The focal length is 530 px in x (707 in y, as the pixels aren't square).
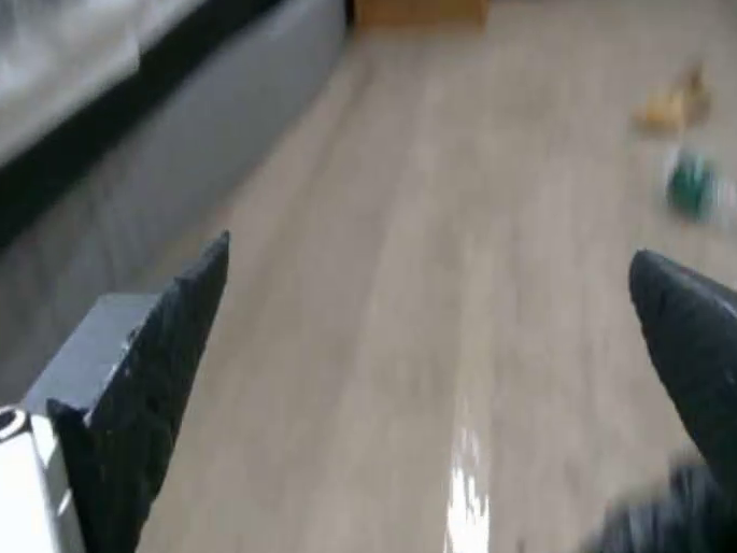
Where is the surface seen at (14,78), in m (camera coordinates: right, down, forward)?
(-0.358, -0.151, 0.540)

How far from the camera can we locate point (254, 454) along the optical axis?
2.019ft

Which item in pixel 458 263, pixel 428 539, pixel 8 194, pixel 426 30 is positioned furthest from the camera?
pixel 426 30

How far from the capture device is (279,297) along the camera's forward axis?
80.7cm

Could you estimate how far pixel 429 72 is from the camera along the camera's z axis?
136.8cm

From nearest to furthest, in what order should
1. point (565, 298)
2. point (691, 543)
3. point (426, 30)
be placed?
point (691, 543) < point (565, 298) < point (426, 30)

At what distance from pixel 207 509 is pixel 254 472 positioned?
56 mm

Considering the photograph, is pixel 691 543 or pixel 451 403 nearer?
pixel 691 543

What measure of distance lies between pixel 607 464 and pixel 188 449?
0.473m

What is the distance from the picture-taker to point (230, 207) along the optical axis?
1.008 meters

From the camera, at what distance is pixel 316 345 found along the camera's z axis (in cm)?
72.5

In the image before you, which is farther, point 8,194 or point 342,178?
point 342,178

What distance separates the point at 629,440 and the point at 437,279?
31.8 cm

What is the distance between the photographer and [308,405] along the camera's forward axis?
0.656m

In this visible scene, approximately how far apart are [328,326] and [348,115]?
1.959 feet

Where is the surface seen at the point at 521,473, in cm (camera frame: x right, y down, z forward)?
(16.4, 15.8, 55.8)

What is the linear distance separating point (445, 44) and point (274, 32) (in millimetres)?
567

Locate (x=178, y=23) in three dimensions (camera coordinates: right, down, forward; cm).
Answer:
(-31.7, -31.8, 88.4)

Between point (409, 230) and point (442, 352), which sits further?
point (409, 230)

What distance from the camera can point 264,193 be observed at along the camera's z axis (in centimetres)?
103.4

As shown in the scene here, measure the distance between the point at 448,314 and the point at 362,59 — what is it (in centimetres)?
91.6

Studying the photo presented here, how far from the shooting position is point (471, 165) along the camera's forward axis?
101.4 centimetres

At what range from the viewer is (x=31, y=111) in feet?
1.892
